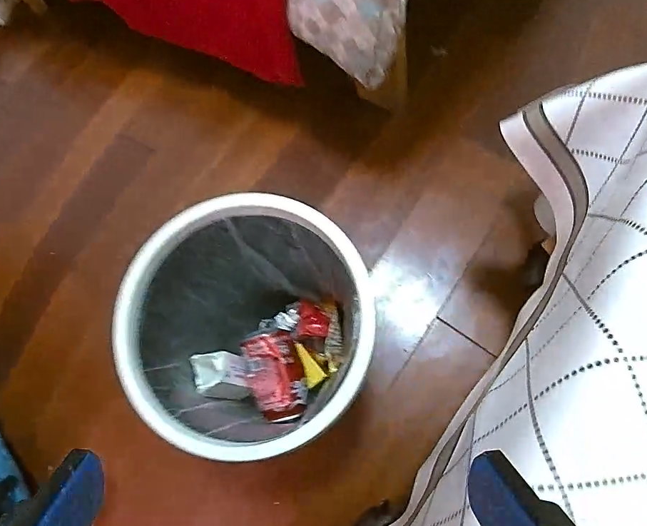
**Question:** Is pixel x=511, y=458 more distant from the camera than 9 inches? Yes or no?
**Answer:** No.

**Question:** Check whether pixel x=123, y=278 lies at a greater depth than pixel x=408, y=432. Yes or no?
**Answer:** Yes.

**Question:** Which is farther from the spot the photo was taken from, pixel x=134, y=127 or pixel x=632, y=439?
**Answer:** Pixel x=134, y=127.

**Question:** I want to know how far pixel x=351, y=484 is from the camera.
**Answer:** 21.6 inches.

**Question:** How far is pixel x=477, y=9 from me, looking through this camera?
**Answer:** 31.6 inches.

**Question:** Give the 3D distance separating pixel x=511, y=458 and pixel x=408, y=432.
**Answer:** 16.0 inches.

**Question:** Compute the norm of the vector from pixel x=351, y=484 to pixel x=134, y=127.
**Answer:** 30.6 inches.

